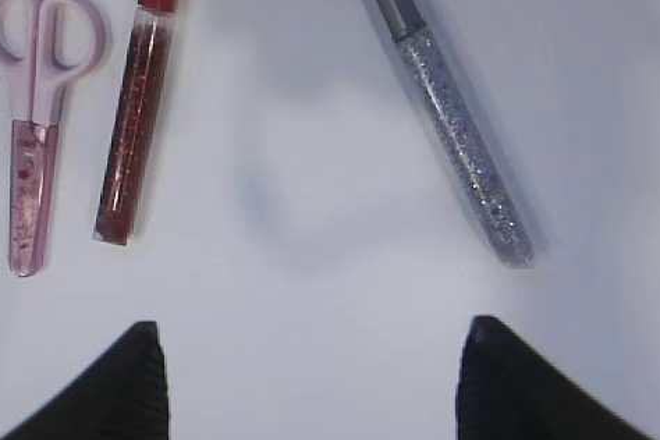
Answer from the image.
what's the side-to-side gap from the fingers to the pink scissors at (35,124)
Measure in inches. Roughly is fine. 4 left
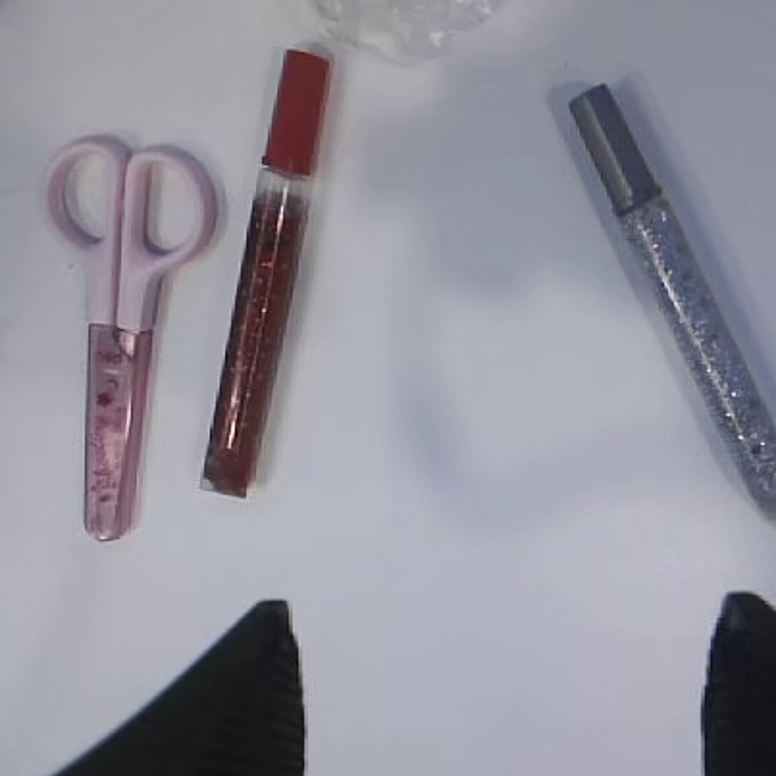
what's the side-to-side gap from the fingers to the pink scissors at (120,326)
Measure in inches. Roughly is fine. 4 left
